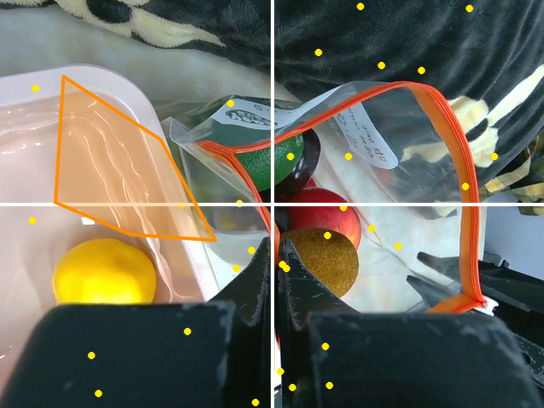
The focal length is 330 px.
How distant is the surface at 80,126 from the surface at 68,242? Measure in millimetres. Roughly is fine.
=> Looks like 99 mm.
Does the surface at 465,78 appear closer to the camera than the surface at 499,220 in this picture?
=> Yes.
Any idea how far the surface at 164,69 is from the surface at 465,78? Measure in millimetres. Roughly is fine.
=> Close to 262 mm.
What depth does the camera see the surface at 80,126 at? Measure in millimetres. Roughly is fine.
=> That's 273 mm.
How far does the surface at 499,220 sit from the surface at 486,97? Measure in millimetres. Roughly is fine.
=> I get 521 mm.
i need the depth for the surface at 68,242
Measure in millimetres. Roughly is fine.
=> The surface at 68,242 sits about 284 mm away.
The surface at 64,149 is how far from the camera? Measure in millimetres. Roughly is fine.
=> The depth is 270 mm.
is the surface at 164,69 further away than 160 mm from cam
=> Yes.
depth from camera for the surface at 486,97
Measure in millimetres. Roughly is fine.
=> Around 303 mm.
